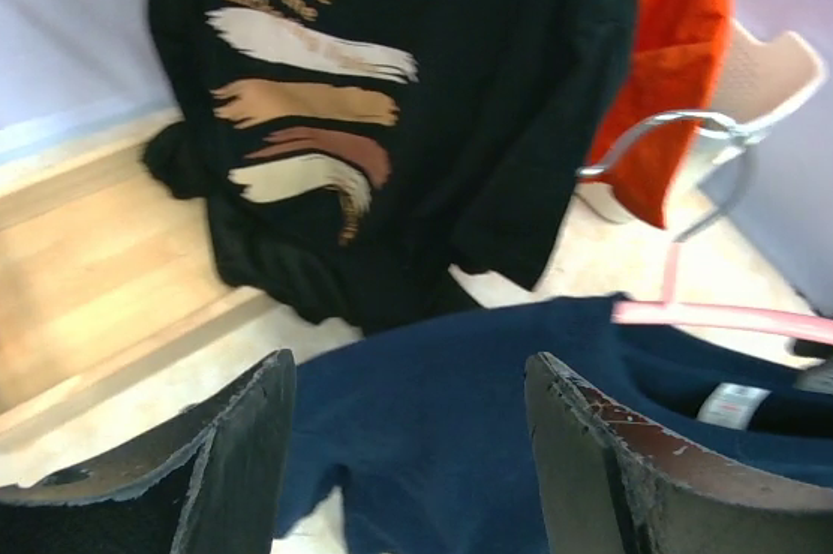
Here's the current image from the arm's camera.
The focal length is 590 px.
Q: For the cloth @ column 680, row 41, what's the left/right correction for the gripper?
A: 6.9 inches to the right, approximately.
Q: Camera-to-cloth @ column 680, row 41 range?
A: It's 15.0 inches away.
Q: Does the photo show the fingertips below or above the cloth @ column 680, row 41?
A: The fingertips appear below the cloth @ column 680, row 41 in the photo.
